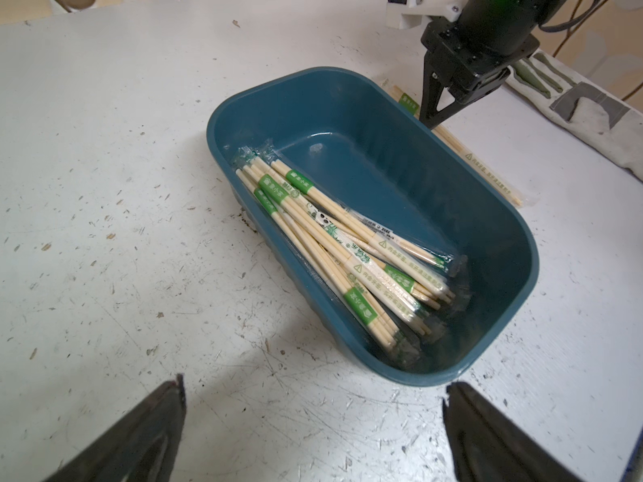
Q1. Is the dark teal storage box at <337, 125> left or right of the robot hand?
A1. Right.

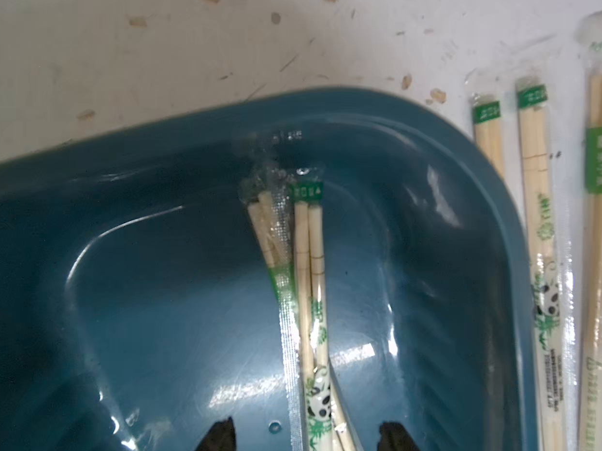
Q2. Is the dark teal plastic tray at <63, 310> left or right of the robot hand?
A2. Left.

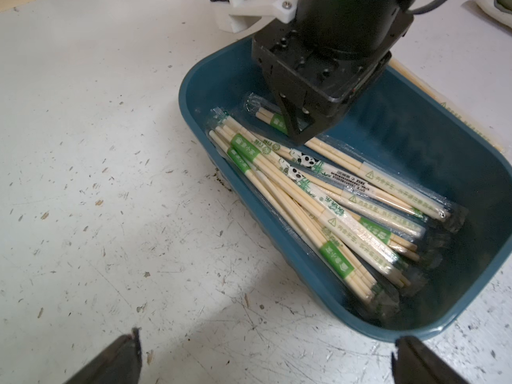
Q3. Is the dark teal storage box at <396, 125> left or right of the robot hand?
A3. Right.

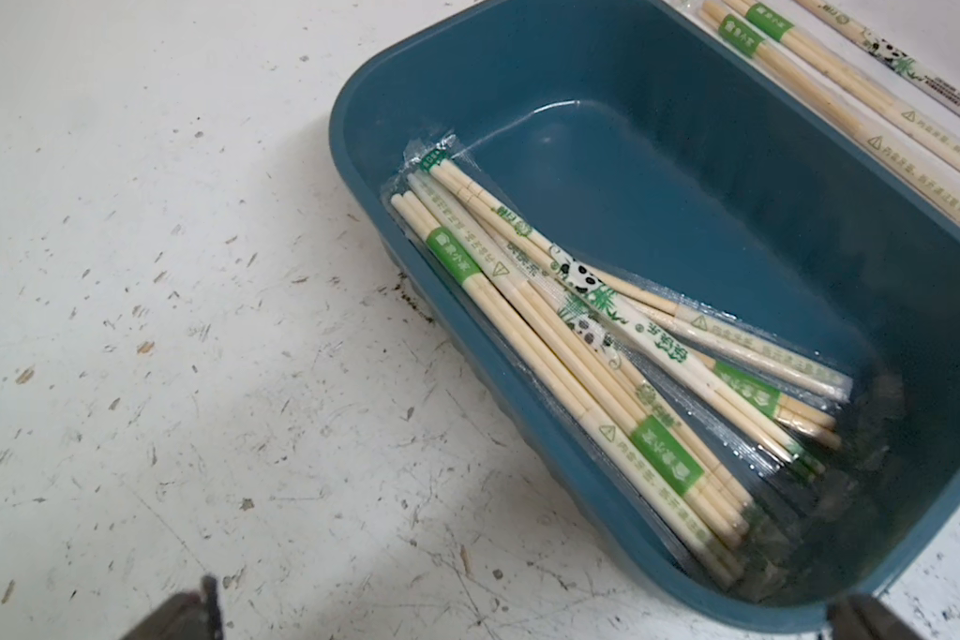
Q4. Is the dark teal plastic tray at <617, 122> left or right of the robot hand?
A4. Right.

